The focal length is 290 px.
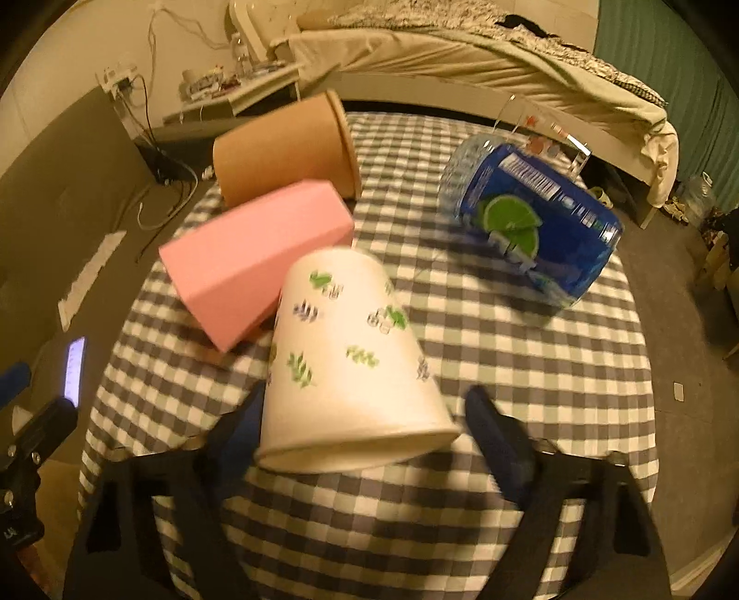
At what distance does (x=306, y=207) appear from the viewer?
0.448 feet

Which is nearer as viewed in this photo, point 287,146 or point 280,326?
point 280,326

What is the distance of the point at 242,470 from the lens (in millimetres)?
73

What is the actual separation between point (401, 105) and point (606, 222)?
1375 mm

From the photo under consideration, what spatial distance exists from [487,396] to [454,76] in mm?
1234

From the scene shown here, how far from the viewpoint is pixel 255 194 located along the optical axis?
0.517ft

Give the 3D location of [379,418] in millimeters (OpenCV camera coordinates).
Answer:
(3, 28, 69)

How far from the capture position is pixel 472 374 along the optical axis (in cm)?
13.9

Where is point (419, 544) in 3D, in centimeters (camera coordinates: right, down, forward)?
(2.3, 10.9, 9.7)

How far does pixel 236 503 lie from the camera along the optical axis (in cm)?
10.8

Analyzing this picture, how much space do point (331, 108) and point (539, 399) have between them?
0.678 feet

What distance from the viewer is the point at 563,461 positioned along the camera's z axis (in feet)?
0.20

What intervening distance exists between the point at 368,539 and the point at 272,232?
152 mm

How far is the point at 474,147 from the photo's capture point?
0.14 meters

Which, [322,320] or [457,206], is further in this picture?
[457,206]

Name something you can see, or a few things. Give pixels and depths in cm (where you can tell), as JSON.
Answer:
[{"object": "checked tablecloth", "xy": [531, 369], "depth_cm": 13.7}, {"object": "clear glass", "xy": [541, 134]}]

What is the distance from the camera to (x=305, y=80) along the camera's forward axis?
0.94 metres

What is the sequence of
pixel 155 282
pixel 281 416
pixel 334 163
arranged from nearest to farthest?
pixel 281 416 → pixel 334 163 → pixel 155 282
